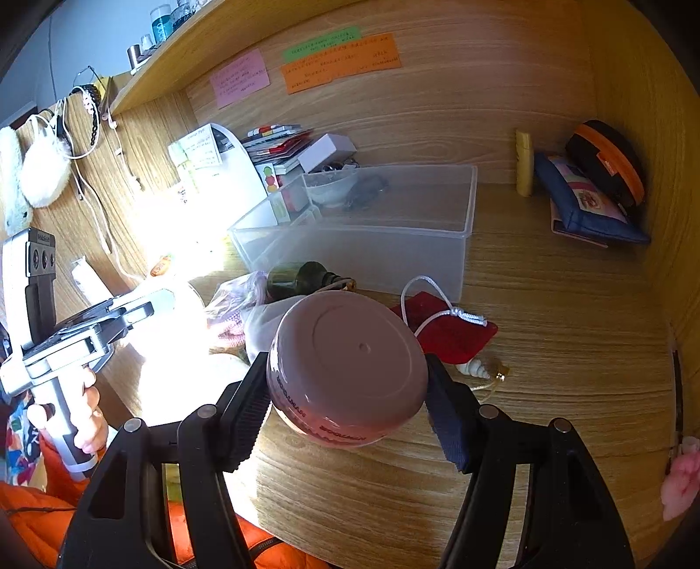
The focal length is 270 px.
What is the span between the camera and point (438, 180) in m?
0.301

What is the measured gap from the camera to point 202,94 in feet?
1.379

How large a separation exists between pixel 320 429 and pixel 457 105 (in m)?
0.447

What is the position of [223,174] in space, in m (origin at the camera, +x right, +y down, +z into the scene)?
(-0.215, -0.202, 0.411)

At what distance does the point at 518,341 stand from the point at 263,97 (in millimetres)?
556

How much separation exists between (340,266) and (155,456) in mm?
227

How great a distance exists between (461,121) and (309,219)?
0.960 ft

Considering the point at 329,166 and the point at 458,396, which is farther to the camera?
the point at 329,166

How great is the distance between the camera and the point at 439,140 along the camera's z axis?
37.2cm

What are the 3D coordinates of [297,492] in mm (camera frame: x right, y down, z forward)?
(-32, 133, 139)

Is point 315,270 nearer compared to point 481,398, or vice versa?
point 481,398

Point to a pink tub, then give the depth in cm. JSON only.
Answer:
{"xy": [346, 368], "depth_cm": 8.6}

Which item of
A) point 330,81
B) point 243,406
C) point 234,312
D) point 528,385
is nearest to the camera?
point 243,406

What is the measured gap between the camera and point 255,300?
0.241 meters

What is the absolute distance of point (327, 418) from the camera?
0.252 ft

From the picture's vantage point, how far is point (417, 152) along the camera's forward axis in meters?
0.402

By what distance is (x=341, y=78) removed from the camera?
1.145 feet

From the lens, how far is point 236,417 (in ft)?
0.229
